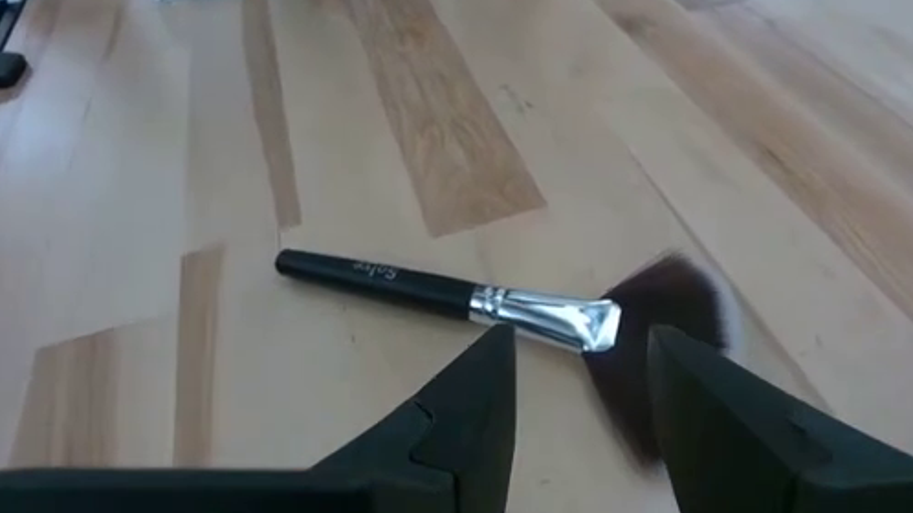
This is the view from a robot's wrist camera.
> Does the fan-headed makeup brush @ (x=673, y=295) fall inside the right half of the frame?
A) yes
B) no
A
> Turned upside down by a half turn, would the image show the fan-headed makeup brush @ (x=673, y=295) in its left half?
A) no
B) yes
B
